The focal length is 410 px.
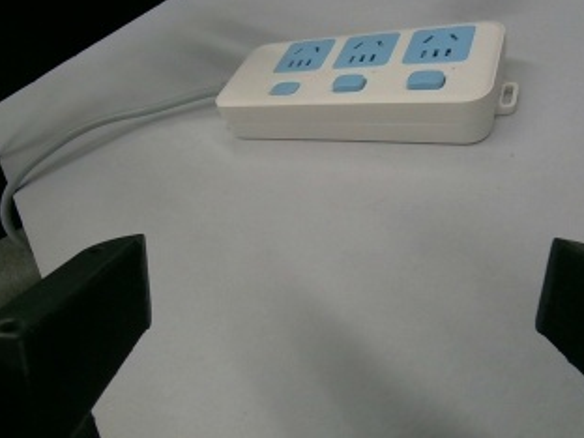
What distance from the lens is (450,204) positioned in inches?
7.43

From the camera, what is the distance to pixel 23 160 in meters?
0.373

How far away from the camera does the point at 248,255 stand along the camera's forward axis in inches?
8.33

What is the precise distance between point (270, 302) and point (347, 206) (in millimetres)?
62

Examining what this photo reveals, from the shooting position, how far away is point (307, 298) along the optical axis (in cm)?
18.4

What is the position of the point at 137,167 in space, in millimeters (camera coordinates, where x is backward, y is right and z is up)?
(-298, -113, 38)

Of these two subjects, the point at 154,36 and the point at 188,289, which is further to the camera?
the point at 154,36

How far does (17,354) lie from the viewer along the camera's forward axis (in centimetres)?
5.8

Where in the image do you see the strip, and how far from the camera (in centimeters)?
[364, 81], 21.8 centimeters

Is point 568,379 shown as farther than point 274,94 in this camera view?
No

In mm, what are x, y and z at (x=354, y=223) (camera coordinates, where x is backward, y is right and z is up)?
(-201, 31, -2)

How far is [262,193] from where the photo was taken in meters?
0.236

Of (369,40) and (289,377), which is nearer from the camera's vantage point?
(289,377)

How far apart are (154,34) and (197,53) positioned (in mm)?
109

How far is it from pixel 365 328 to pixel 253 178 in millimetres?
119

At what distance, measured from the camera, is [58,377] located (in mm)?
64

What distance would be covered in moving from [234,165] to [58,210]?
14.3 cm

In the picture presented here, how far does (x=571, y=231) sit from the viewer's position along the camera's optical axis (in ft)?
0.529
